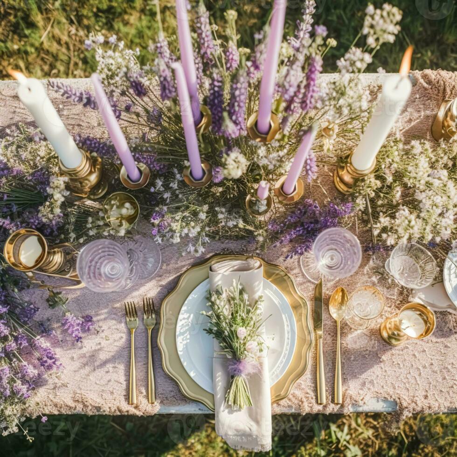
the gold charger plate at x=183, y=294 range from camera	1.3 m
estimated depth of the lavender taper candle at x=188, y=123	1.1 m
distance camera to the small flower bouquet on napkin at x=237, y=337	1.3 m
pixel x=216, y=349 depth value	1.3 m
